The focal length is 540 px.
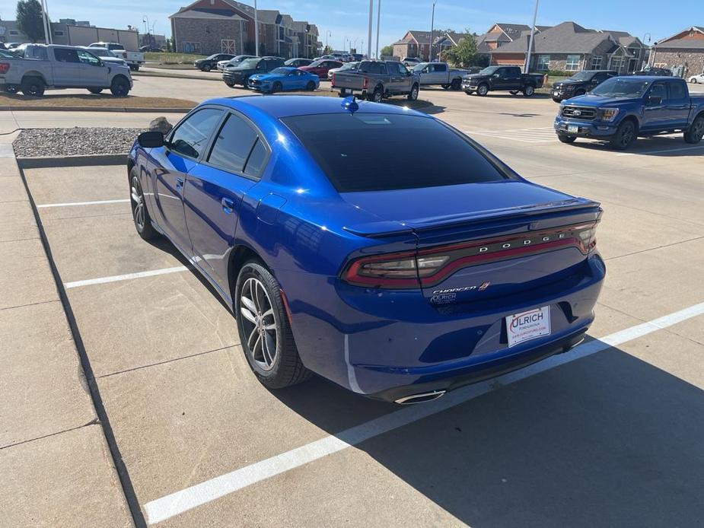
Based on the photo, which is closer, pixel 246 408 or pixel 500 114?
pixel 246 408

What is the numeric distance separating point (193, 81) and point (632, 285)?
34.7 metres

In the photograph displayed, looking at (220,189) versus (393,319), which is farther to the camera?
(220,189)

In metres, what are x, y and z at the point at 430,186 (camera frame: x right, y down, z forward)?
(0.46, -0.46, 3.19)

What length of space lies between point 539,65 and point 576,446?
272ft

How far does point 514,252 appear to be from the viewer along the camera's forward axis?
2.70 m

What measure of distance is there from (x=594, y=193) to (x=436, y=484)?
7.98 metres

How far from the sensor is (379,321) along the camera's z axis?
96.4 inches

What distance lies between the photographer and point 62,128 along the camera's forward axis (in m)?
12.4

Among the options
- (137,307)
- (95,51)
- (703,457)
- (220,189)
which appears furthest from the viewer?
(95,51)

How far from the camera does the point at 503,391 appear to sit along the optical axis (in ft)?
11.5

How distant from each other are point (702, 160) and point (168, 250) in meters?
14.2

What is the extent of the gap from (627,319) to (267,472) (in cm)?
336

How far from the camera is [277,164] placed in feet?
10.6

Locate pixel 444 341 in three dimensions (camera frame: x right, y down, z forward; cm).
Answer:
(43, 36, 252)

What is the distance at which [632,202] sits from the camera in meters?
8.85

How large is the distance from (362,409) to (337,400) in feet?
0.56

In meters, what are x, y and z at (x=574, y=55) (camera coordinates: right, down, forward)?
(29.62, -27.75, 71.69)

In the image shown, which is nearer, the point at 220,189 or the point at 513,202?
the point at 513,202

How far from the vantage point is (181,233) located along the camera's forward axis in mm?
4461

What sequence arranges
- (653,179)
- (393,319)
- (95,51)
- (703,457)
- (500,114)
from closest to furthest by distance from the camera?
(393,319)
(703,457)
(653,179)
(500,114)
(95,51)

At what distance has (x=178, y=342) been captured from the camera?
388 centimetres

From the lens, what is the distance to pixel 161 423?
3.01 m
